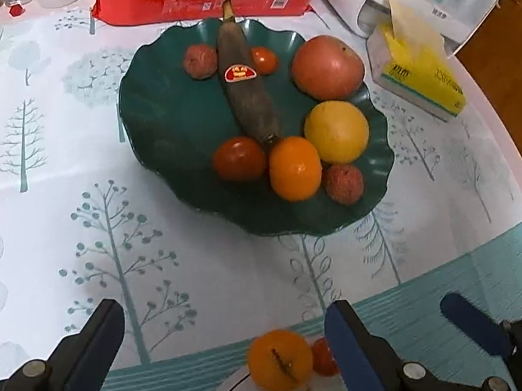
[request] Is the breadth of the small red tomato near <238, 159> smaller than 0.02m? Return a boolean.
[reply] False
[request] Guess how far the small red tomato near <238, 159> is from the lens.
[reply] The depth is 21.3cm.
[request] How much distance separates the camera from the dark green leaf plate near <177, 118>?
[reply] I'd say 24.8cm.
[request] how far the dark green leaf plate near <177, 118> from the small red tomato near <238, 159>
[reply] 7.1cm
